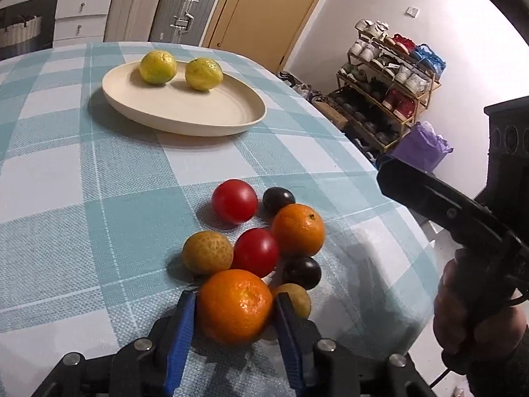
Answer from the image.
how wide the red tomato at x=235, y=201 is? No need to be exact.
Answer:
35mm
Please tell me whether the beige plate at x=231, y=108 or the dark purple round fruit at x=277, y=198 is farther from the camera.
Answer:
the beige plate
Estimate the real-world distance between the red tomato at x=235, y=201 and the beige plate at x=231, y=108. No need to be exact.
Answer:
212mm
